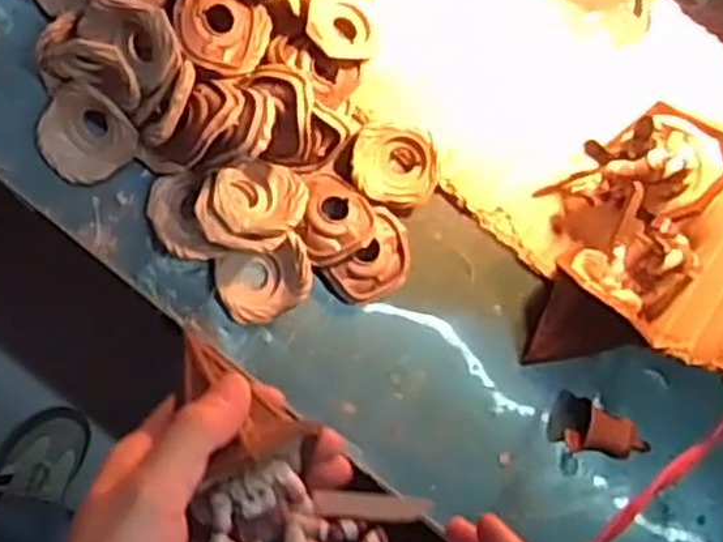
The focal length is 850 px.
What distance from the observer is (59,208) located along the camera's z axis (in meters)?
0.435

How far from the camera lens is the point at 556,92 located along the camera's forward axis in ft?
1.753

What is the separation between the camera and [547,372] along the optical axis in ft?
1.744

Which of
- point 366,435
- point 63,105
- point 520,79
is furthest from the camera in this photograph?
point 520,79

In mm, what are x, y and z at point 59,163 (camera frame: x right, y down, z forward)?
(-159, -56, 427)

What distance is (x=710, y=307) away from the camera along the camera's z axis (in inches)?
19.06

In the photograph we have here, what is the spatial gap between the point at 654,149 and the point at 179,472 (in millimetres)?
300

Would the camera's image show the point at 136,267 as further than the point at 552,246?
No

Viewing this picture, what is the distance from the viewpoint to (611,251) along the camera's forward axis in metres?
0.491

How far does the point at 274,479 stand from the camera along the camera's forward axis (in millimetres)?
325

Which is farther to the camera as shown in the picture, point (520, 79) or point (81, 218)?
point (520, 79)

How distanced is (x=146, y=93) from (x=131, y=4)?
0.045m

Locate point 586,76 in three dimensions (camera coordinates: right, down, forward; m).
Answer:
(0.131, -0.117, 0.525)

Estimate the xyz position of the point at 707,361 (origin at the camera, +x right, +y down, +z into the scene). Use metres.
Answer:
(0.168, 0.042, 0.462)

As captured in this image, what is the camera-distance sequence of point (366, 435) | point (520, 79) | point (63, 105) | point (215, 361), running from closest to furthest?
point (215, 361) < point (63, 105) < point (366, 435) < point (520, 79)

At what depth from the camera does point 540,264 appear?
0.516m

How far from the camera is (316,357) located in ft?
1.578

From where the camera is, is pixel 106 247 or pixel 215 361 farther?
pixel 106 247

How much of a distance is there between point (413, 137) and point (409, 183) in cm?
2.6

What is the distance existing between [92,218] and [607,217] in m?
0.282

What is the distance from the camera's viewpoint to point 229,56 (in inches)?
16.82

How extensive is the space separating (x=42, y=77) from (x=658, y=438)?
405mm

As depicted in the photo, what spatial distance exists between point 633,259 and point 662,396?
10.0cm
